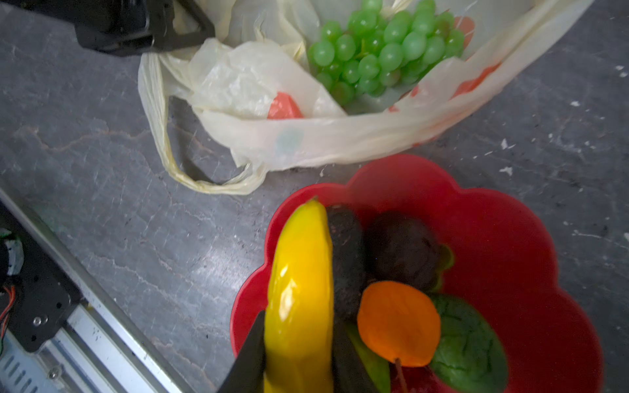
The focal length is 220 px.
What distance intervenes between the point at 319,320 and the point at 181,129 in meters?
0.258

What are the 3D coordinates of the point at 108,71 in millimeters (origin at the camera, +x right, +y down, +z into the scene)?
(-239, -145, 272)

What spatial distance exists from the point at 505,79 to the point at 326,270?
12.2cm

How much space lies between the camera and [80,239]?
9.87 inches

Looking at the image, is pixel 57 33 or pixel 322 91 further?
pixel 57 33

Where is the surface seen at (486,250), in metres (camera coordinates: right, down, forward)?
(0.155, 0.042, 0.184)

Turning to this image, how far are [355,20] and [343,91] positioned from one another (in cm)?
5.4

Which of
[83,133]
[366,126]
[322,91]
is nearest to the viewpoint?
[366,126]

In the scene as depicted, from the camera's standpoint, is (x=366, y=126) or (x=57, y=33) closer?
(x=366, y=126)

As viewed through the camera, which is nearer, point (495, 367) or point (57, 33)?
point (495, 367)

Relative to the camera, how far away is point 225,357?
0.221 m

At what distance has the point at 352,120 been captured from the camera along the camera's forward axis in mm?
115

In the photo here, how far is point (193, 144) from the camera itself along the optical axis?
0.819ft

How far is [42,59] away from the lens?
28.4cm

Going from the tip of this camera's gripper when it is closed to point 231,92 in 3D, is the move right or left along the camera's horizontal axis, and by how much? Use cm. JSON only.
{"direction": "left", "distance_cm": 5.0}

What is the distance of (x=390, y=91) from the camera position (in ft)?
0.767

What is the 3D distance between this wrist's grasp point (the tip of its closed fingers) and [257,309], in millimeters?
101

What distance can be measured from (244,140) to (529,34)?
159 millimetres

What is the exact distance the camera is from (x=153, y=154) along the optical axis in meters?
0.254

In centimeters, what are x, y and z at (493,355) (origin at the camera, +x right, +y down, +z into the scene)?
(13.1, 10.2, 15.0)

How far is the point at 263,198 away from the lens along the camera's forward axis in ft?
0.768

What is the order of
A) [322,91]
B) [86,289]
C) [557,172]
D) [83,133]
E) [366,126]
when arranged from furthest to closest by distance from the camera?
[83,133] → [86,289] → [557,172] → [322,91] → [366,126]

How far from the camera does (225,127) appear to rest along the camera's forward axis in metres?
0.153

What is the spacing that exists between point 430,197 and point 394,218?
3.8cm

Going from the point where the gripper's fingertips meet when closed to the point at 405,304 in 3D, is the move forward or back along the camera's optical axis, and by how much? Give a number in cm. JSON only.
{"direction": "forward", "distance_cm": 4.6}

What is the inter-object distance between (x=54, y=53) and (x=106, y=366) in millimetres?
363

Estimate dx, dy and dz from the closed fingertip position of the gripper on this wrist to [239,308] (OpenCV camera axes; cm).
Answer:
(-4.8, 3.3, 8.0)
